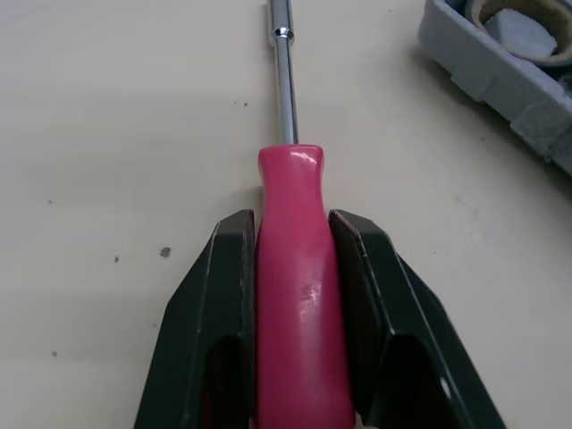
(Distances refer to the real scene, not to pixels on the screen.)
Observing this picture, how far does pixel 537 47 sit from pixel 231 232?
0.117 m

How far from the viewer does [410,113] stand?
0.120 metres

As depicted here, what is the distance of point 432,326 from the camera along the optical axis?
59mm

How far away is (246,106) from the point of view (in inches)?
4.86

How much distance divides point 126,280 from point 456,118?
116 mm

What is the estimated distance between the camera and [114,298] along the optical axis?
0.095 meters

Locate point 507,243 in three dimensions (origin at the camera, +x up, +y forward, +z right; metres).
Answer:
(-0.008, 0.100, 0.063)

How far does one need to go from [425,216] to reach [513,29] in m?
0.073

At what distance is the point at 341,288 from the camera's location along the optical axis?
80 mm

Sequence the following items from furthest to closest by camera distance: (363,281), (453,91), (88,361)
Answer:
1. (453,91)
2. (88,361)
3. (363,281)

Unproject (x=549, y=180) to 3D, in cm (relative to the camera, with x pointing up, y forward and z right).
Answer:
(1.1, 10.7, 8.1)

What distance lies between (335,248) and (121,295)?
0.060 m

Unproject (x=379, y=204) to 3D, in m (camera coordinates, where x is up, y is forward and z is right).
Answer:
(0.003, 0.104, 0.027)

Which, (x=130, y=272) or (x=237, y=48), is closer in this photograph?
(x=130, y=272)

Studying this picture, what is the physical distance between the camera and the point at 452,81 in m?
0.126

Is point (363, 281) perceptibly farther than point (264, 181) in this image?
No

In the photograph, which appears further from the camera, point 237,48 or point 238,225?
point 237,48

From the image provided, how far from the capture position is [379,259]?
0.225 feet

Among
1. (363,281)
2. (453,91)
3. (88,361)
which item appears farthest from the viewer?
(453,91)

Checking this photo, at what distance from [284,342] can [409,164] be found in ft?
0.232

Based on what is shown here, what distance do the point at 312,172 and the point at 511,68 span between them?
0.235 feet

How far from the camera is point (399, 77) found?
0.418ft

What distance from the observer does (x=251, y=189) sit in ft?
0.349
